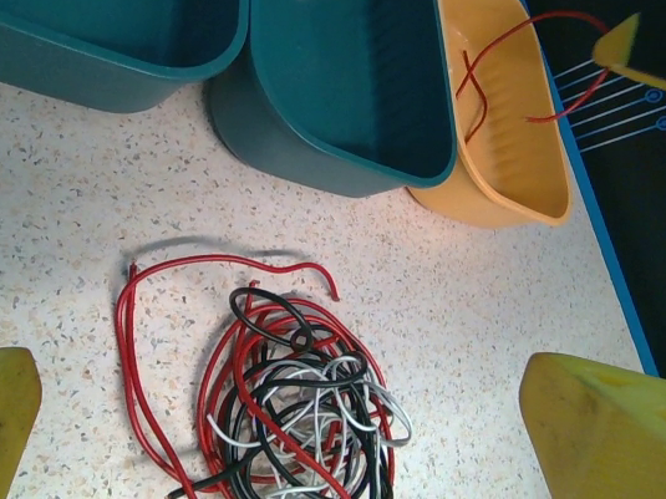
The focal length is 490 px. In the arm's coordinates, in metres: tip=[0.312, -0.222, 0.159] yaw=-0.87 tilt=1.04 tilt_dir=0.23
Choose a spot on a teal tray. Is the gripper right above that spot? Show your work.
Teal tray: at (106, 4)
Where the gripper would land: (65, 389)
Error right in the picture: about -0.014 m (measured parallel to the ground, though from here the point appears right of the landing spot)
Error up in the picture: about 0.195 m
Picture right, in the arm's axes = (cos(yaw), sin(yaw)) = (cos(-0.87), sin(-0.87)) = (0.645, -0.764)
Picture up, in the arm's axes = (-sin(yaw), cos(yaw)) = (0.764, 0.645)
Move = error right * picture right + error up * picture up = -0.014 * (0.645, -0.764) + 0.195 * (0.764, 0.645) = (0.140, 0.136) m
Goal = tip + move = (0.312, -0.222) + (0.140, 0.136) = (0.452, -0.086) m
Length of the move = sqrt(0.140^2 + 0.136^2) = 0.195 m
Lined up (within 0.02 m)? 0.195 >= 0.02, so no
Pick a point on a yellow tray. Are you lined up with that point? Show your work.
Yellow tray: at (508, 181)
Where the gripper would land: (65, 389)
Error right in the picture: about 0.360 m
Error up in the picture: about 0.191 m
Picture right, in the arm's axes = (cos(yaw), sin(yaw)) = (cos(-0.87), sin(-0.87)) = (0.645, -0.764)
Picture up, in the arm's axes = (-sin(yaw), cos(yaw)) = (0.764, 0.645)
Move = error right * picture right + error up * picture up = 0.360 * (0.645, -0.764) + 0.191 * (0.764, 0.645) = (0.378, -0.152) m
Goal = tip + move = (0.312, -0.222) + (0.378, -0.152) = (0.690, -0.374) m
Length of the move = sqrt(0.378^2 + (-0.152)^2) = 0.407 m
Lined up (within 0.02 m)? 0.407 >= 0.02, so no
